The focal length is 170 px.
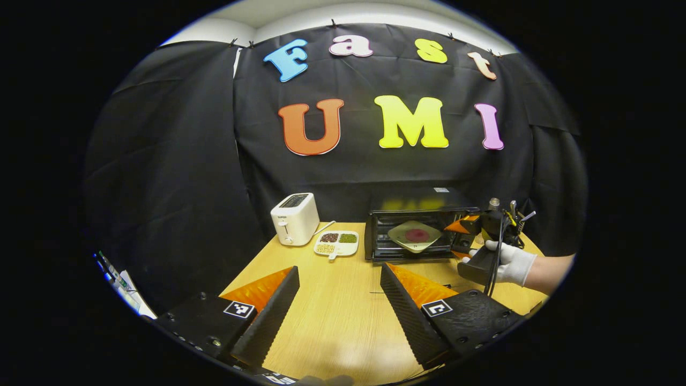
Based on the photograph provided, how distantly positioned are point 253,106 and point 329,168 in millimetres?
511

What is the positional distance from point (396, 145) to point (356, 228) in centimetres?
42.4

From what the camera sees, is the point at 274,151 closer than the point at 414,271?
No

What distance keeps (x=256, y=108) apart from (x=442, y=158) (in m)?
0.880

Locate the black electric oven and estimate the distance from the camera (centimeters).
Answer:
[375,236], 43.7 centimeters

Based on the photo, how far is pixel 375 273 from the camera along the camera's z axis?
16.39 inches

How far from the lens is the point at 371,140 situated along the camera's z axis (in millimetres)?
670

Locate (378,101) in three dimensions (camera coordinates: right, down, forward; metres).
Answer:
(0.161, -0.463, 0.613)

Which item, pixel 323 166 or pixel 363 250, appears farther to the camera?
pixel 323 166

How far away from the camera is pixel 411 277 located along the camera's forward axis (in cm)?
11.1

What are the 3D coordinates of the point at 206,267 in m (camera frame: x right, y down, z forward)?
(-0.572, 0.337, 0.496)

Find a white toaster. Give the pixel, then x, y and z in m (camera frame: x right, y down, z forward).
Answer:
(295,218), at (-0.143, 0.075, 0.515)

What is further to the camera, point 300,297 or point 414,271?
point 414,271

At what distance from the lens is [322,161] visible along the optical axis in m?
0.715

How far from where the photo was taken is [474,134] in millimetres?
562

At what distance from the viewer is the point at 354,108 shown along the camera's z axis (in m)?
0.636

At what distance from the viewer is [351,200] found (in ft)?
2.469

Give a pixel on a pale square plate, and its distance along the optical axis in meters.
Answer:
(414, 235), 0.470 meters

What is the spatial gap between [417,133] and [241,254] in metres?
1.032

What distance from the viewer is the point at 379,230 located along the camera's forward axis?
540 mm
